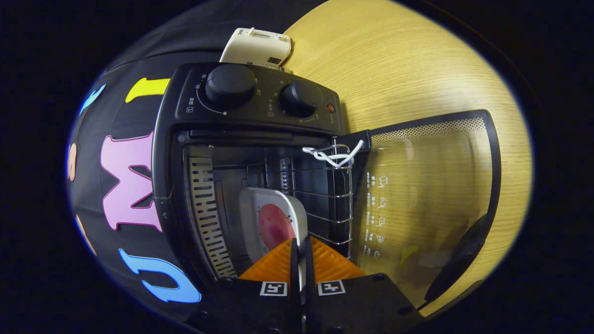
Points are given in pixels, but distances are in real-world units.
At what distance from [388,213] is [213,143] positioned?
18.8 centimetres

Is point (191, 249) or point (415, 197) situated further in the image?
point (415, 197)

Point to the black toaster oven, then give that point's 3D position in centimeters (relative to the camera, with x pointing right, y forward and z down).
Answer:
(252, 121), at (-3.3, 11.2, -3.9)

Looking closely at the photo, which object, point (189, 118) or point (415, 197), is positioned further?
point (415, 197)

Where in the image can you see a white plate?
(259, 198)

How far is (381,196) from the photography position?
160 mm

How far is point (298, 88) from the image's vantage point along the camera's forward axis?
0.126 m

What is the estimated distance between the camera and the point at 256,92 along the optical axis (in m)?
0.114

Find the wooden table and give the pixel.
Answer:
(401, 66)

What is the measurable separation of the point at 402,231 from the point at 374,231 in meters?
0.039

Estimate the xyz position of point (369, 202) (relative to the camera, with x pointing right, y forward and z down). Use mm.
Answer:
(87, 175, 48)

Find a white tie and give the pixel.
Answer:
(333, 159)

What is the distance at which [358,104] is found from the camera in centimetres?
17.9

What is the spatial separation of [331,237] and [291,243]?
0.176 ft

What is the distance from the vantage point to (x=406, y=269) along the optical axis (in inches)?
4.64

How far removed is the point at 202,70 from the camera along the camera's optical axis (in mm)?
83

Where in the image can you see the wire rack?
(327, 198)

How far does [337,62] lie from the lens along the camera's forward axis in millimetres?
195

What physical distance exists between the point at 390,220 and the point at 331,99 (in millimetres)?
174

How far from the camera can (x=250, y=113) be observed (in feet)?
0.363

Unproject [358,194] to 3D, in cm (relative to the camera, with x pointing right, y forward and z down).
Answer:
(7.8, 18.7, 3.9)
